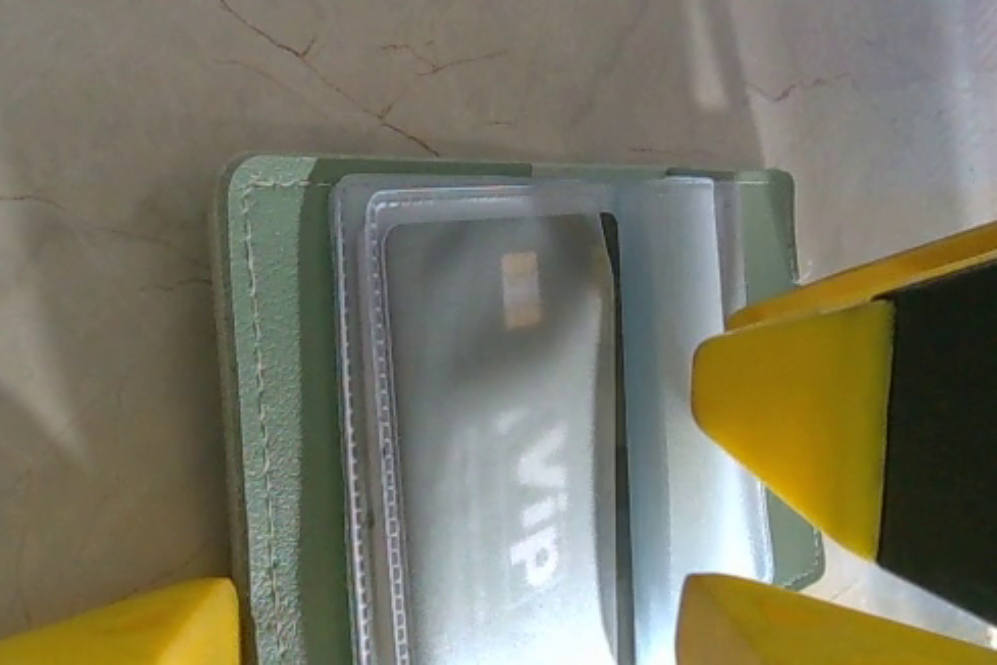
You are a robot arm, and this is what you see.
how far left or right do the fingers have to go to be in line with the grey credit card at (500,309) 6 millimeters to the right
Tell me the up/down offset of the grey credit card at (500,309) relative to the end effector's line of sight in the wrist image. 23 millimeters up
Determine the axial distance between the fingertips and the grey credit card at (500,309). 37 millimeters
